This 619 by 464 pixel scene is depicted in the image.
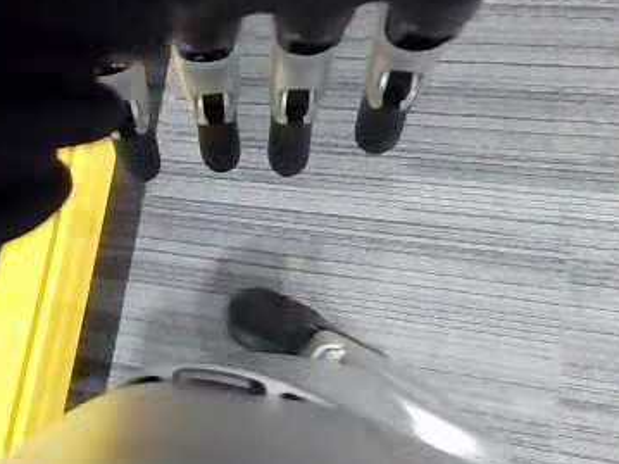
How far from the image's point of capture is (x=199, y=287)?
1.966 ft

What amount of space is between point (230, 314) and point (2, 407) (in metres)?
0.24

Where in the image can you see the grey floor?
(571, 230)

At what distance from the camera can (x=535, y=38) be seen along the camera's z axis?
63.3 cm

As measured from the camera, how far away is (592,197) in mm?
614

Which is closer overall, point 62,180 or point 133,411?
point 62,180

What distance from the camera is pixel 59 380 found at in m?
0.48

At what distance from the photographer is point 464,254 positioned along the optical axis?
605 mm

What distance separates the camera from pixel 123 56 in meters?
0.06

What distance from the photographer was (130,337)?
0.59 metres

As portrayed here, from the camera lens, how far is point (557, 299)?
1.965 feet

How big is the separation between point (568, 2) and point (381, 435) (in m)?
0.59

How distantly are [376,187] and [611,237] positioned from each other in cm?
22.7

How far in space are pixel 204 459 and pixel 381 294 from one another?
1.616ft

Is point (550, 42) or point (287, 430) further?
point (550, 42)

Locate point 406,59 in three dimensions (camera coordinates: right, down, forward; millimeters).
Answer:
(22, -41, 137)

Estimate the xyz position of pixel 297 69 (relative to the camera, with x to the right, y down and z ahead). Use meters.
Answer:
(-0.003, -0.041, 0.140)

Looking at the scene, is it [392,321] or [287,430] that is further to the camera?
[392,321]
